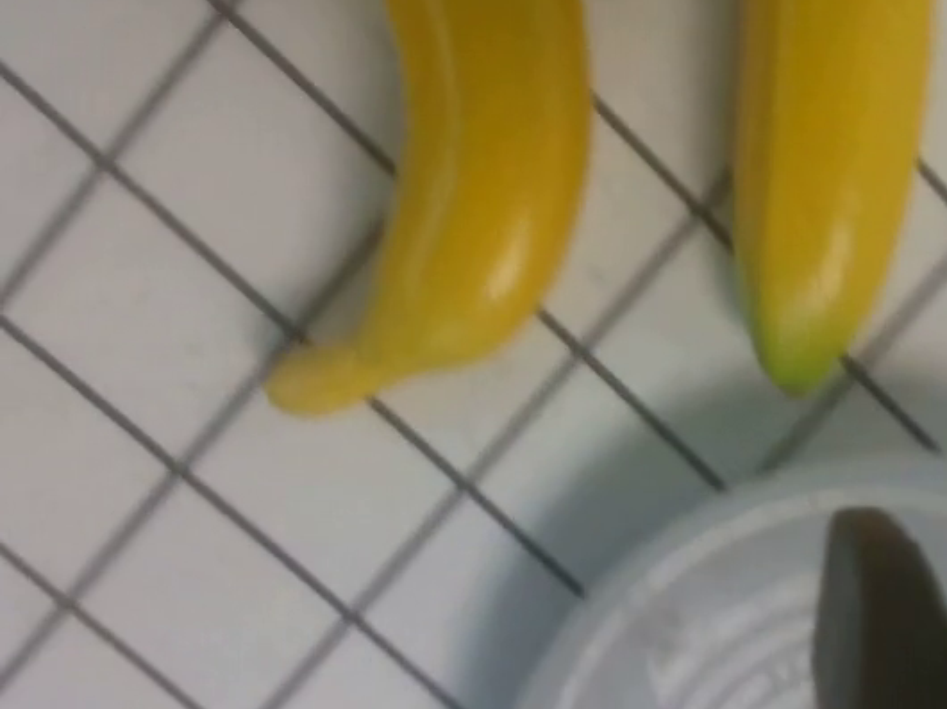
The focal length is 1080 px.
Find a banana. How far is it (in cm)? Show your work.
Location: (835, 24)
Opposite edges: (735, 162), (912, 171)
Apparent size = √((912 − 735)² + (171 − 162)²) = 177 px
Physical size ≈ 3.5 cm
Distance from the camera = focal length × physical size / apparent size = 1080 × 3.5 / 177 = 21.4 cm
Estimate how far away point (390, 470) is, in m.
0.245
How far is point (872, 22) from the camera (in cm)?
20.3
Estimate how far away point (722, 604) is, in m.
0.251
